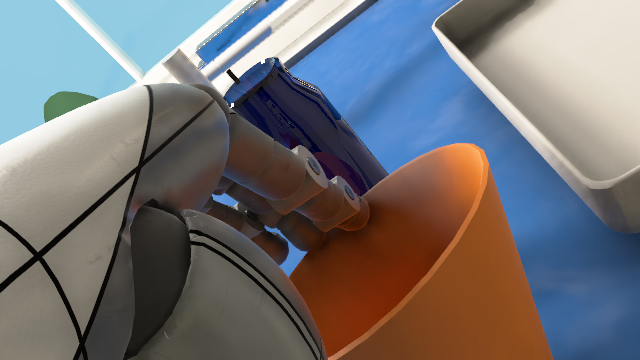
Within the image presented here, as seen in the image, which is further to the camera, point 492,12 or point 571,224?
point 492,12

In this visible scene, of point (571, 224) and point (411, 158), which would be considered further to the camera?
point (411, 158)

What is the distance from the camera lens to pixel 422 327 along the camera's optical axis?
14.0 centimetres

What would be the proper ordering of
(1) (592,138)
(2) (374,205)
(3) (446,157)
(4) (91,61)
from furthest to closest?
(4) (91,61), (1) (592,138), (2) (374,205), (3) (446,157)

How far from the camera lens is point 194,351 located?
83 mm

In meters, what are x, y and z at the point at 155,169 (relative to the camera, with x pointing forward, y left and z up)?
(0.094, 0.028, 0.002)

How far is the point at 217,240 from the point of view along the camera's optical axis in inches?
3.52

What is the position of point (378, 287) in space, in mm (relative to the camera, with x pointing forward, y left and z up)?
(224, -24, -43)

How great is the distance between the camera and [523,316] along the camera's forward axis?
16.4 centimetres

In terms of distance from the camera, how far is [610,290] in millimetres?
221

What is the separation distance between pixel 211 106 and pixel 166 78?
10.779 ft

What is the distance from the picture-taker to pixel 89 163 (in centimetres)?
8.3

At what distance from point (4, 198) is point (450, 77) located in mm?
383

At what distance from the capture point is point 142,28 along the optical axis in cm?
341.6

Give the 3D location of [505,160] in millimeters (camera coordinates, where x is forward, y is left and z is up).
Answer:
(314, -105, 11)

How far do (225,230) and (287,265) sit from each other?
29.1cm

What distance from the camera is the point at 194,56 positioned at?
3.192 meters

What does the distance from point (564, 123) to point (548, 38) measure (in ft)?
0.271

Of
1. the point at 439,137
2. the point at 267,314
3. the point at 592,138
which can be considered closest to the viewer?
the point at 267,314

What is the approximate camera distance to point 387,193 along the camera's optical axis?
224mm

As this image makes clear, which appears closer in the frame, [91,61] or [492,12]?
[492,12]

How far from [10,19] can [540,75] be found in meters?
3.710

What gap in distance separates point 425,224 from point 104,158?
0.153 metres
